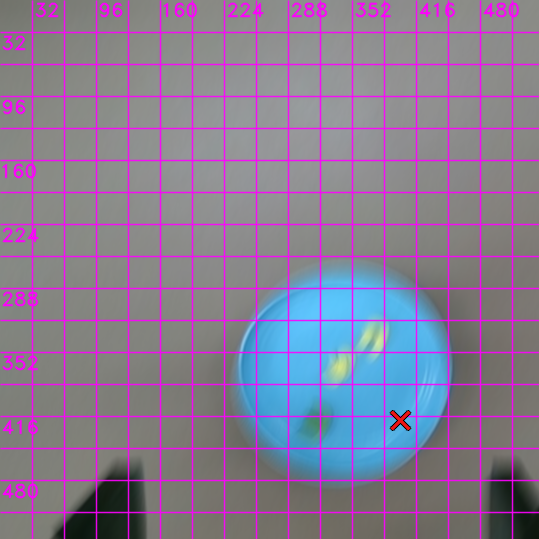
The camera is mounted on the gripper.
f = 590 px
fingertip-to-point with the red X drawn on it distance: 41.5 cm
